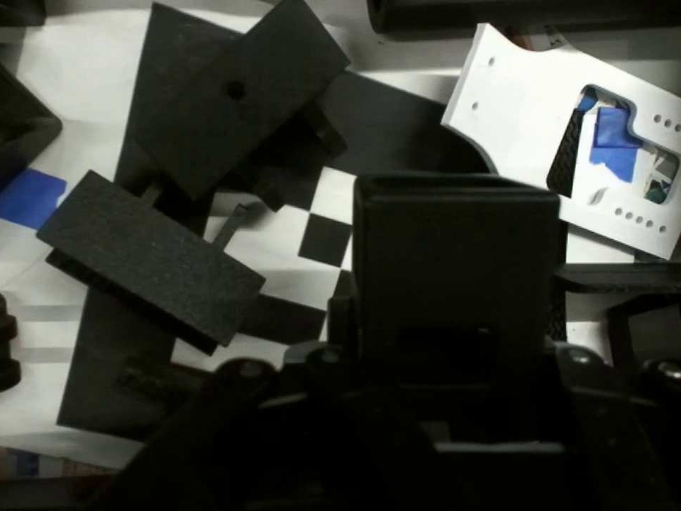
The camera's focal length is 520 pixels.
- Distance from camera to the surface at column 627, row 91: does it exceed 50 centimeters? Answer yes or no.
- no
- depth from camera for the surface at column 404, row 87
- approximately 22.8 centimeters
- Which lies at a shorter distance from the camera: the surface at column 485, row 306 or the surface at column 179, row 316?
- the surface at column 485, row 306
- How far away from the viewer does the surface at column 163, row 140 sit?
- approximately 18.2 centimeters
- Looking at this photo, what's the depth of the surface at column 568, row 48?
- approximately 22.9 centimeters
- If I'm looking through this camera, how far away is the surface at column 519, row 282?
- approximately 12.3 centimeters
